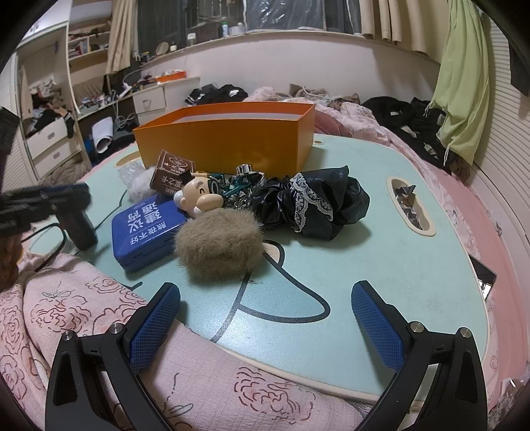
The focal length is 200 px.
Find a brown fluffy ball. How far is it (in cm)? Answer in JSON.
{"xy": [218, 245], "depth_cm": 11.3}
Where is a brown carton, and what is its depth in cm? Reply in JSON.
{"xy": [172, 175], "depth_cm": 15.8}
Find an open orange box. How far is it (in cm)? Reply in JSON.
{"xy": [231, 139], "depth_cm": 19.6}
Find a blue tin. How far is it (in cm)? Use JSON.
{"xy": [145, 228], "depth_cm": 13.5}
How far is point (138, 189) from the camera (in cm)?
17.5
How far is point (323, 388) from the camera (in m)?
0.073
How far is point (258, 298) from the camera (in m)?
0.116
